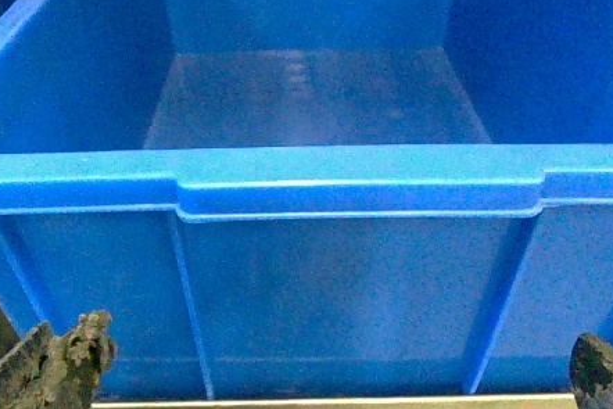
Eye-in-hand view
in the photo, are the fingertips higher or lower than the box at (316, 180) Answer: Lower.
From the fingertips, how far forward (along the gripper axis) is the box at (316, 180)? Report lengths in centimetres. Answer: 8.0 centimetres.
